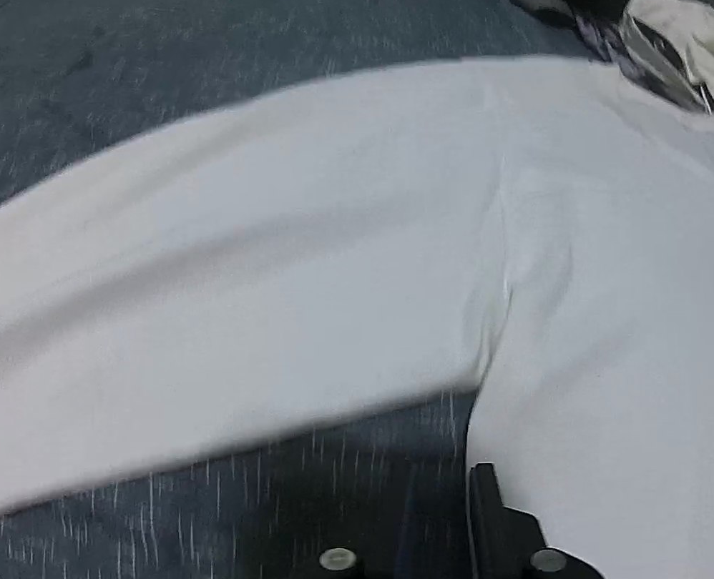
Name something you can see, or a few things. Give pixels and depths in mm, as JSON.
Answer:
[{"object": "white long-sleeved shirt", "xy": [619, 299], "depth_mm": 172}, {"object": "blue bed", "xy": [154, 49], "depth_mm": 243}]

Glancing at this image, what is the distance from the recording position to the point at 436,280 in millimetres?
160

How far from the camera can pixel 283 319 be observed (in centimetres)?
14.5

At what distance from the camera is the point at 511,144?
21.2cm

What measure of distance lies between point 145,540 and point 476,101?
0.253 m

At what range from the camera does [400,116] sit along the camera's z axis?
0.206 meters

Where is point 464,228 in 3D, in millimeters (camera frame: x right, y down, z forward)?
(43, -25, 175)

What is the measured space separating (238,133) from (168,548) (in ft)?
0.535

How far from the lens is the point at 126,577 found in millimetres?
103

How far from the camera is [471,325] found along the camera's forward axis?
0.500 ft

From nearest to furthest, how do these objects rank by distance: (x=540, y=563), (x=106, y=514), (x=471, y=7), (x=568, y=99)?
(x=540, y=563), (x=106, y=514), (x=568, y=99), (x=471, y=7)

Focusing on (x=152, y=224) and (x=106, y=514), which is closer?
(x=106, y=514)

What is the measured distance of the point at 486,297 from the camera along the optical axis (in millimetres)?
159

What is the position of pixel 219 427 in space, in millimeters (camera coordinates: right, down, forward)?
(-43, 40, 126)

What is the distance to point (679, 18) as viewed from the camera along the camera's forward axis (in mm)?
318

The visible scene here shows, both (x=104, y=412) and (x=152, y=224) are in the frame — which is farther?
(x=152, y=224)

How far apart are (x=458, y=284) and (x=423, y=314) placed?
1.9 centimetres

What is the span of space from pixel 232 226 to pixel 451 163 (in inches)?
3.99
